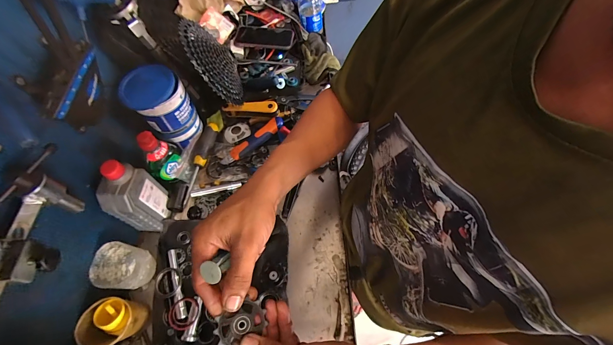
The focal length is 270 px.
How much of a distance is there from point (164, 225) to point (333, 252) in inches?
13.88

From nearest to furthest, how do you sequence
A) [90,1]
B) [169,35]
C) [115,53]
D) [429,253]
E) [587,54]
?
1. [587,54]
2. [429,253]
3. [90,1]
4. [115,53]
5. [169,35]

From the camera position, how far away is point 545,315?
182 millimetres

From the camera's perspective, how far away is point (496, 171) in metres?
0.191

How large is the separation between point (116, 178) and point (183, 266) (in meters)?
0.204

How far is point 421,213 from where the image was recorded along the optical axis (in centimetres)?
27.5

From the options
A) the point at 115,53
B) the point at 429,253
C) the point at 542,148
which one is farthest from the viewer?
the point at 115,53

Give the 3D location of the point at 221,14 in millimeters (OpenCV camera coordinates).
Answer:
(-228, -423, 725)

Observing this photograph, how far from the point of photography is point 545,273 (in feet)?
0.586

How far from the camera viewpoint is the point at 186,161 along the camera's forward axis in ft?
1.935

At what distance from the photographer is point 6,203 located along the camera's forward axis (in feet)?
1.034

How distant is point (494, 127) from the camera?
0.591 ft

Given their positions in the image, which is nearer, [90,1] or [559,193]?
[559,193]

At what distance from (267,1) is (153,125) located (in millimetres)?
533

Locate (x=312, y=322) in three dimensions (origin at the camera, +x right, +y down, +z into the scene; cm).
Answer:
(1.1, 26.6, 48.0)

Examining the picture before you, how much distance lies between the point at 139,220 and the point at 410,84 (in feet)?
1.646

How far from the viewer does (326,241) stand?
1.791 ft

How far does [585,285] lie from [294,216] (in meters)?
0.456

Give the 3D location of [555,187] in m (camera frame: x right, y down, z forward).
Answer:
(0.150, 0.009, 0.164)

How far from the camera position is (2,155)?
0.320 metres

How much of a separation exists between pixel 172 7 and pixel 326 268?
72.1cm

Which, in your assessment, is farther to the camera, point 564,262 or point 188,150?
point 188,150

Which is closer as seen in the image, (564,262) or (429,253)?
(564,262)
